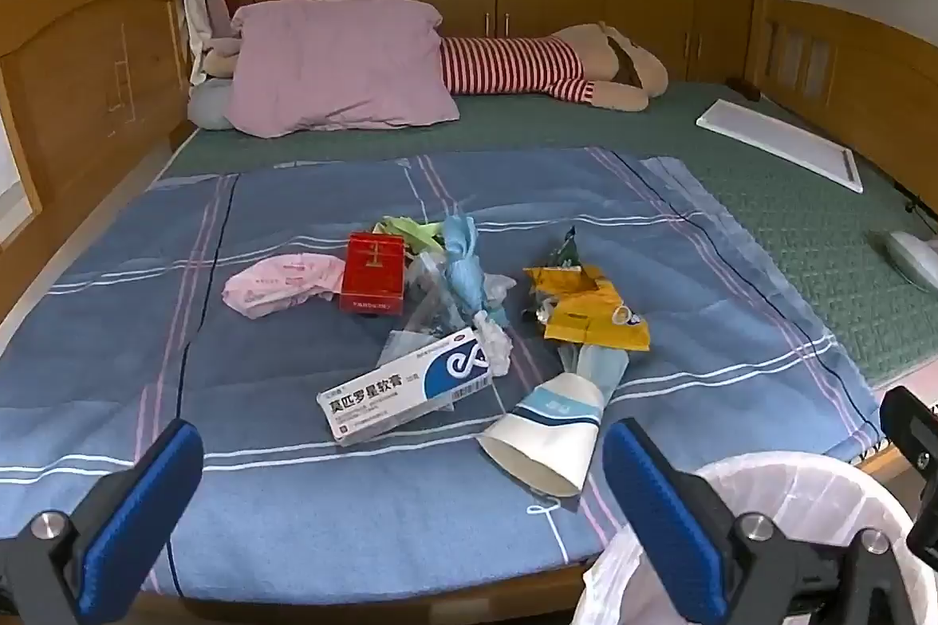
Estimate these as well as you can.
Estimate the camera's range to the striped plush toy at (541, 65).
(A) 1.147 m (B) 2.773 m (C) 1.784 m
A
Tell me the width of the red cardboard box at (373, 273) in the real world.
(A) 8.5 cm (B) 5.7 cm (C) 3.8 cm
B
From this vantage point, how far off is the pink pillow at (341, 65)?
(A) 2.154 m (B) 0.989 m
B
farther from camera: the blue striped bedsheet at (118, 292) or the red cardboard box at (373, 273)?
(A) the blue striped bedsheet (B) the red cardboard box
A
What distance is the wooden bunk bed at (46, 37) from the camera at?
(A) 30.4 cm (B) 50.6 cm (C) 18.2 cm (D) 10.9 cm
B
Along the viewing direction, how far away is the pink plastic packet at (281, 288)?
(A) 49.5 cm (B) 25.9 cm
A
